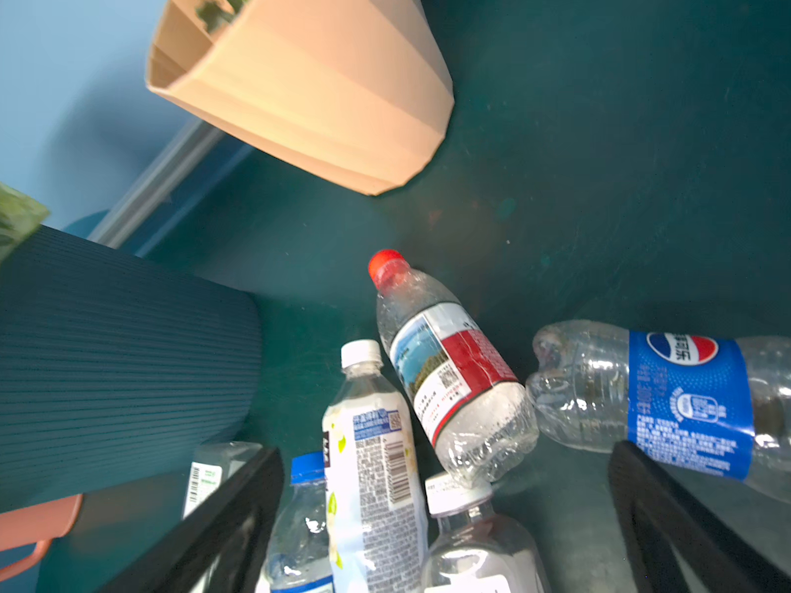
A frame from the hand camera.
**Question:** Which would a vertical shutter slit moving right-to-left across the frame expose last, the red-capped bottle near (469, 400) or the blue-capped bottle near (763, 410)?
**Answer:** the red-capped bottle

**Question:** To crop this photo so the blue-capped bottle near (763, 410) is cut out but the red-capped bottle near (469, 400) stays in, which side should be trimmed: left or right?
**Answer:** right

